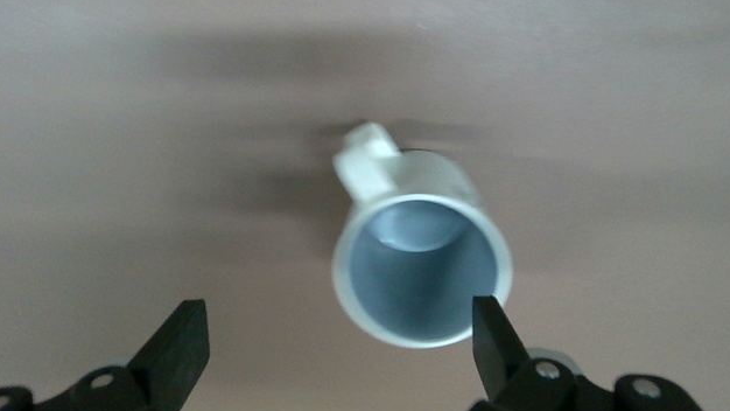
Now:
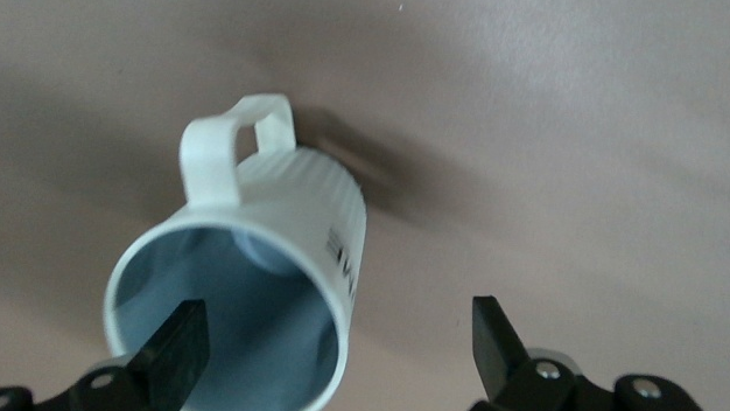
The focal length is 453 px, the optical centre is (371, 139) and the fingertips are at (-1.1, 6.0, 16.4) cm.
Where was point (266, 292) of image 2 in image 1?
[428, 262]
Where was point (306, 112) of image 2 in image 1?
[392, 127]
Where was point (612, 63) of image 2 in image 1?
out of view
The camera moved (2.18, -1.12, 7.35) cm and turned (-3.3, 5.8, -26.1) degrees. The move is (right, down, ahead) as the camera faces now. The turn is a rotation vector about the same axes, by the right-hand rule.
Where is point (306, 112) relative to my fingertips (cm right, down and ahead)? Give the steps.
Same point in image 1: (392, 127)
Lens distortion: small
Corrected for the turn = (392, 127) rotated by (3.3, -5.8, 26.1) degrees = (357, 102)
Shift in x = 357 - 306 = 51 px
Pixels from centre = 357 - 371 = -14 px
Depth = (focal length * move right - pixels from centre * move ahead) / shift = (453 * 2.18 - (-14) * 7.35) / 51 = (987.54 - (-102.9)) / 51 = 1090.44 / 51 = 21.4 cm
Right of the camera = (x - centre x) * depth / focal length = (306 - 371) * 21.4 / 453 = -3.1 cm
Down from the camera = (y - centre y) * depth / focal length = (112 - 139) * 21.4 / 453 = -1.3 cm
From the fingertips = (right, down, depth) - fingertips = (-3.1, -1.3, 21.4) - (-1.1, 6.0, 16.4) = (-2.0, -7.3, 5.0) cm
Would the fingertips close on that exact spot? no
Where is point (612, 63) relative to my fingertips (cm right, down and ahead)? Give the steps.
Same point in image 1: out of view, so can't triangulate
Depth by eye ≈ 20.2 cm
Right of the camera ≈ 10.9 cm
Down from the camera ≈ -3.4 cm
From the fingertips = (right, down, depth) - fingertips = (10.9, -3.4, 20.2) - (-1.1, 6.0, 16.4) = (12.0, -9.4, 3.8) cm
Would the fingertips close on that exact spot? no
